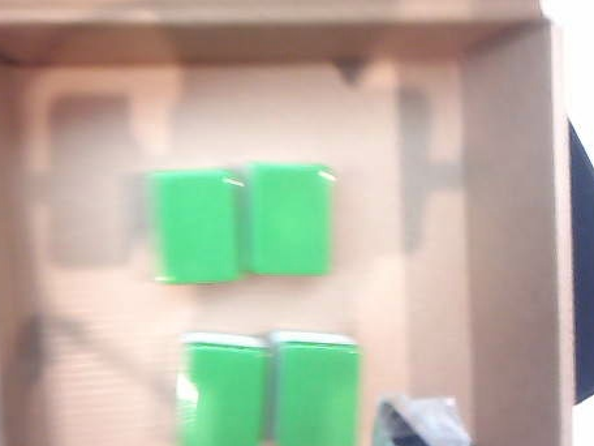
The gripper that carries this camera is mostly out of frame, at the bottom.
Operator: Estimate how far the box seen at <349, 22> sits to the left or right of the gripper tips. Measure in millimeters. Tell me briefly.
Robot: Close to 48 millimetres to the right.
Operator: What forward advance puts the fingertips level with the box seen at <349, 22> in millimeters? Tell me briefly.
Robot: Close to 136 millimetres.
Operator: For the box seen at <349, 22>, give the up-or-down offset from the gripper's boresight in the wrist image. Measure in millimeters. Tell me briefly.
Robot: 32 millimetres up in the tool frame.
